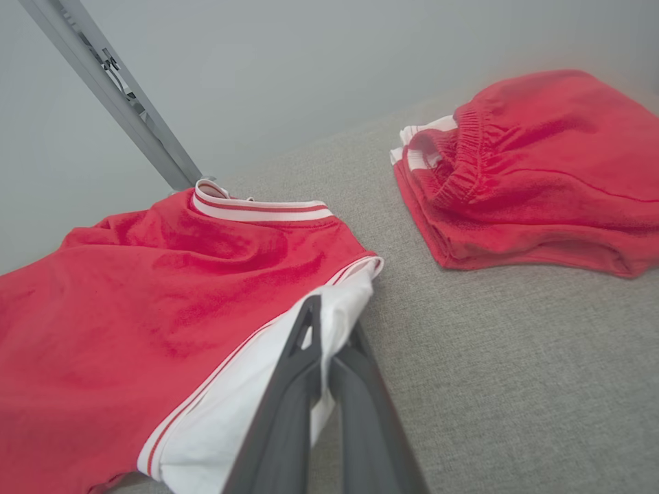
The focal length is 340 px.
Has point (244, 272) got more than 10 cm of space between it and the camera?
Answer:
yes
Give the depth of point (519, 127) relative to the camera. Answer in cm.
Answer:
22.4 cm
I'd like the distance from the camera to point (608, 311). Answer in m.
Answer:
0.163 m
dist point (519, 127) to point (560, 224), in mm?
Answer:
80 mm
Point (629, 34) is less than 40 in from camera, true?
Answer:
yes
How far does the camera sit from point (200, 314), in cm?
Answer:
21.3 cm
